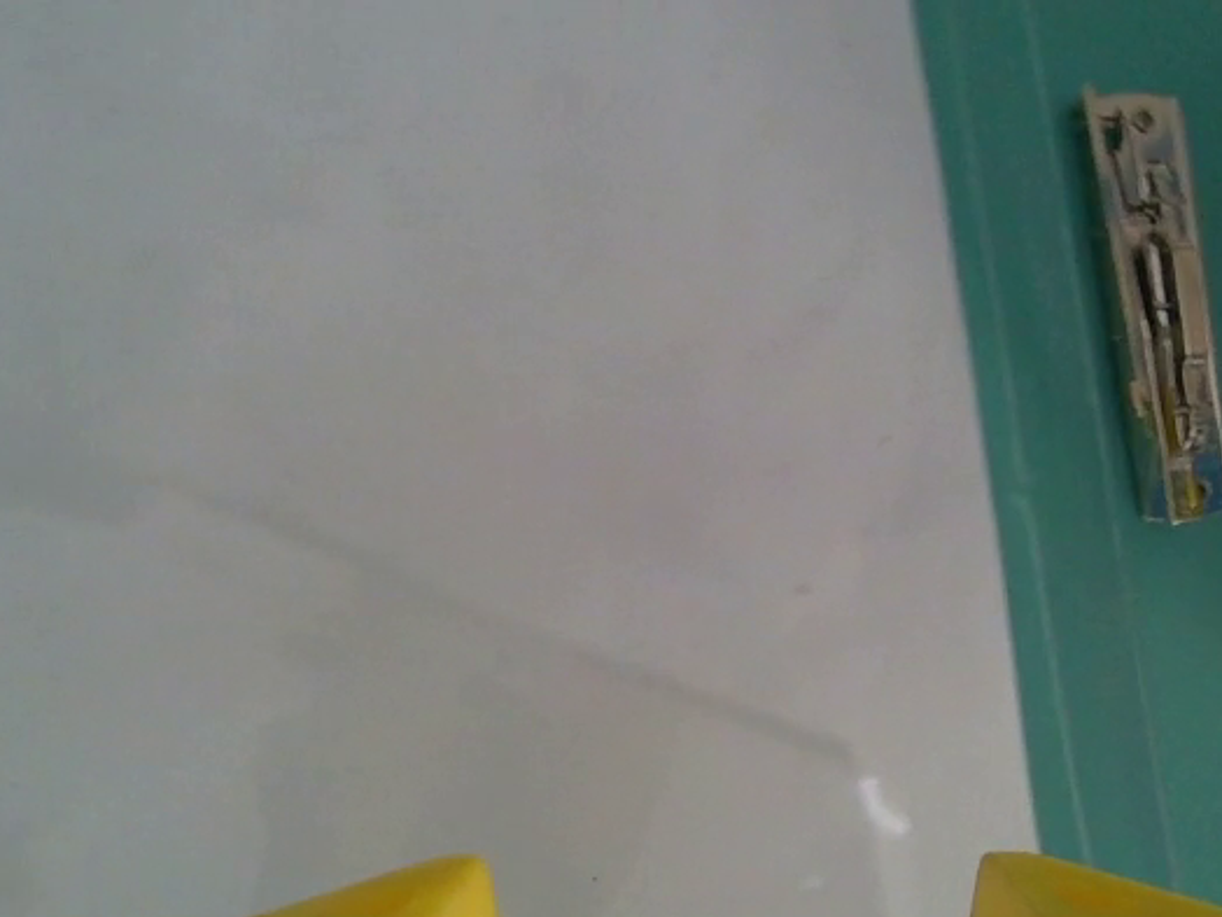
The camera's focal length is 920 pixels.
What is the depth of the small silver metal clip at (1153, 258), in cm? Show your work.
Physical size ≈ 9.9 cm
Edge pixels: (1131, 95), (1190, 518)
Size in pixels = √((1190 − 1131)² + (518 − 95)²) = 427 px
Depth = focal length × physical size / size in pixels = 920 × 9.9 / 427 = 21.3 cm
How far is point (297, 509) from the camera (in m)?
0.159
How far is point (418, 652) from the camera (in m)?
0.165
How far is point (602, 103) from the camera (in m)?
0.176
